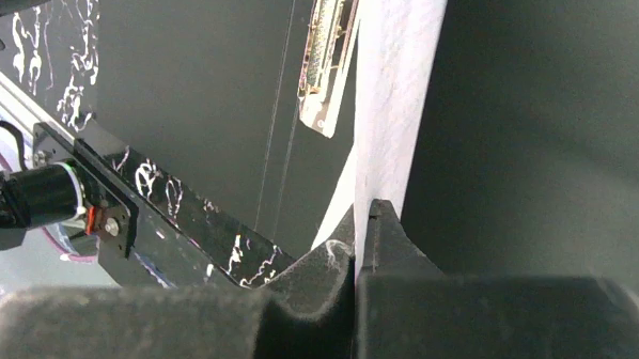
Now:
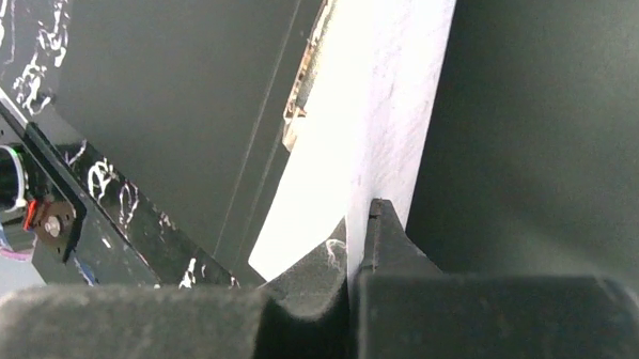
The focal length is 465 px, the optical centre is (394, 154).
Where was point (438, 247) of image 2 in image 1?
[446, 188]
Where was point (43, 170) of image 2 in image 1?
[95, 179]
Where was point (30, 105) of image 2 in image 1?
[74, 123]
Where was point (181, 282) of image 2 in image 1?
[230, 258]
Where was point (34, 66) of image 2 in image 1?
[73, 87]
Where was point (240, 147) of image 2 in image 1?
[264, 129]
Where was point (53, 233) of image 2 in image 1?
[113, 233]
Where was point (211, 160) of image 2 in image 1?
[240, 145]
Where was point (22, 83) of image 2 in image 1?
[65, 105]
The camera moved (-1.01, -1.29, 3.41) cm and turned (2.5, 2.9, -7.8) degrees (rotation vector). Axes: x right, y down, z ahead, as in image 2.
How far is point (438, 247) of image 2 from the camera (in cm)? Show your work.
Same point in image 1: (446, 188)
Lens distortion: small
Corrected for the turn = (446, 188) rotated by (-2.5, -2.9, 7.8) degrees = (416, 213)
Shift in y = 213 - 247 = -34 px
Pixels from centre = 213 - 154 = 59 px
Depth = (focal length * move down - pixels from centre * move ahead) / shift = (465 * (-1.29) - 59 * 3.41) / (-34) = (-599.85 - 201.19) / (-34) = -801.04 / (-34) = 23.6 cm
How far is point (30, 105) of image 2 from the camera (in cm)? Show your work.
Same point in image 1: (74, 123)
Lens distortion: small
Corrected for the turn = (74, 123) rotated by (-2.5, -2.9, 7.8) degrees = (46, 96)
Shift in x = 46 - 30 = 16 px
Pixels from centre = 46 - 394 = -348 px
Depth = (focal length * move right - pixels from centre * move ahead) / shift = (465 * (-1.01) - (-348) * 3.41) / 16 = (-469.65 - (-1186.68)) / 16 = 717.03 / 16 = 44.8 cm
